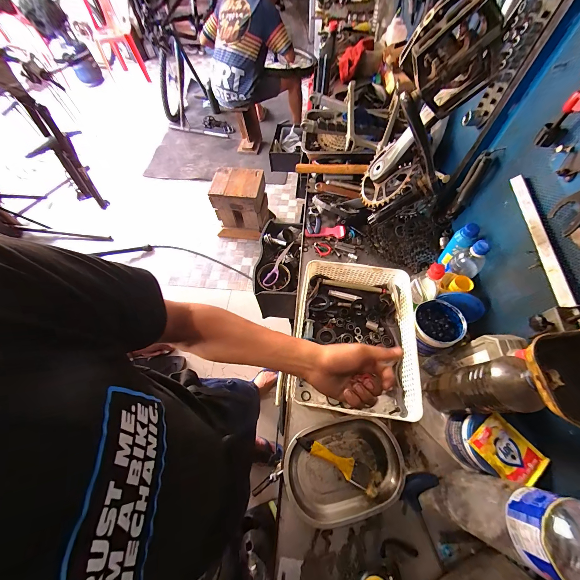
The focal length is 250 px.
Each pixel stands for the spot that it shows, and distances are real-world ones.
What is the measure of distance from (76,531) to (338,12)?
2.43 meters

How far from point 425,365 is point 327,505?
341 mm

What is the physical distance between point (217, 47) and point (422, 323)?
7.139 feet

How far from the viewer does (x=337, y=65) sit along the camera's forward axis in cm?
117.7

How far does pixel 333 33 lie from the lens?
0.87 meters

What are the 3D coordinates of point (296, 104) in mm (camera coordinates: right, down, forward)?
(59, -1727, 2357)

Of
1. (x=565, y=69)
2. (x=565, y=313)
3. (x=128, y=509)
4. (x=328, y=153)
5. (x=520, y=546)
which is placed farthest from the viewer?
(x=328, y=153)

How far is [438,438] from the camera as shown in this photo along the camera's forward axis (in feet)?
1.69

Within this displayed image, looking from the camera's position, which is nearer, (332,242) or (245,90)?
(332,242)

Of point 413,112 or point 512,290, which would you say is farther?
point 512,290

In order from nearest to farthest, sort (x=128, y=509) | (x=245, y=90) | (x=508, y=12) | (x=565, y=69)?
(x=128, y=509), (x=565, y=69), (x=508, y=12), (x=245, y=90)

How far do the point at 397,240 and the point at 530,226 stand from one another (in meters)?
0.29

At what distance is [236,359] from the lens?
40.7 centimetres

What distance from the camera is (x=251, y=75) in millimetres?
1799

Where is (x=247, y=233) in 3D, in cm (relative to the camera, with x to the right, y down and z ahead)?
(-30.2, -40.1, 179.7)

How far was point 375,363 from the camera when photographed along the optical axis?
392 millimetres

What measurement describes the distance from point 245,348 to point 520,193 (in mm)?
562

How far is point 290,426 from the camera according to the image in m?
0.53

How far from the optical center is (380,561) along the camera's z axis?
1.408 feet

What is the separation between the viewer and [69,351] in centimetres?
18.1

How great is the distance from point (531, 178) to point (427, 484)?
1.955 feet

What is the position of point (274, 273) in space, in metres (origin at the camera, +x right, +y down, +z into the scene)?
(-0.047, -0.052, 0.789)

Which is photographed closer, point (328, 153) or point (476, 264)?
point (476, 264)
